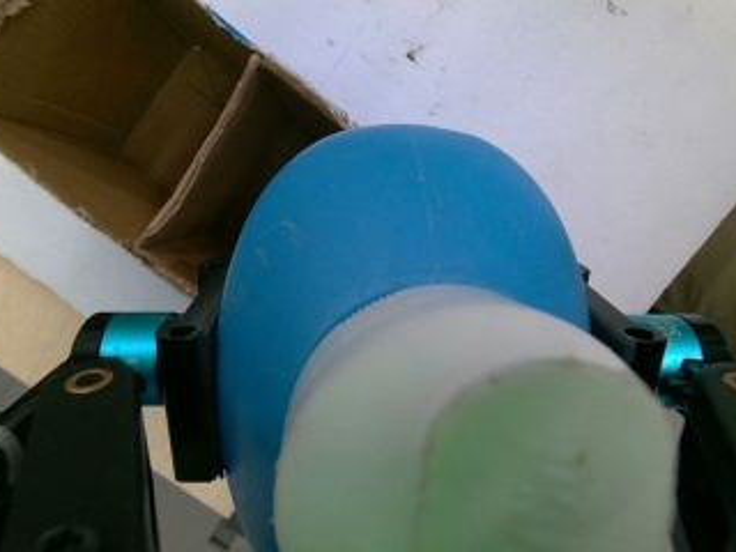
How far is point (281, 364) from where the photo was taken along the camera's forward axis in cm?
8.8

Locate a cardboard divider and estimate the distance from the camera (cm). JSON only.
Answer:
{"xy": [203, 162], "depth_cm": 20.9}

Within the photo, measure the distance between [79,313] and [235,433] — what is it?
1.185 feet

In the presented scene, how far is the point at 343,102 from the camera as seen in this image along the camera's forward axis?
1.188 ft

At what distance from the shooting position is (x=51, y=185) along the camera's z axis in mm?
209

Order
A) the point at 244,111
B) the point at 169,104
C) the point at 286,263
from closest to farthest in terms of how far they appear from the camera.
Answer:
the point at 286,263
the point at 244,111
the point at 169,104

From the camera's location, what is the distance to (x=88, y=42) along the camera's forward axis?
255 mm

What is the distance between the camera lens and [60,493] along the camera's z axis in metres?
0.060

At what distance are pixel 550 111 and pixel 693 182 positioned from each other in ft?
0.392

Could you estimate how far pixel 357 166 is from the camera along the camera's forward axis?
3.90 inches

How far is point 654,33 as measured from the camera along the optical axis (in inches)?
14.26

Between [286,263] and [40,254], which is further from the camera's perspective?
[40,254]

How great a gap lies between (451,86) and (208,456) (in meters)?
0.329

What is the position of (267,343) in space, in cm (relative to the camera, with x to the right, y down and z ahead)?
(-1.8, 1.2, 9.0)

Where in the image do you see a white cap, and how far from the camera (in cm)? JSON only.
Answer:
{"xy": [484, 442], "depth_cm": 5.8}

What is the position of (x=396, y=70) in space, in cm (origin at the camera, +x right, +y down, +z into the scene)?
(2.0, -14.8, 36.0)

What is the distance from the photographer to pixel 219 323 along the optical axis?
0.101 meters

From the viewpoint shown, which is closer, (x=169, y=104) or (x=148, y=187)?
(x=148, y=187)

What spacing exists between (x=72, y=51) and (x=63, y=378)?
23.7cm
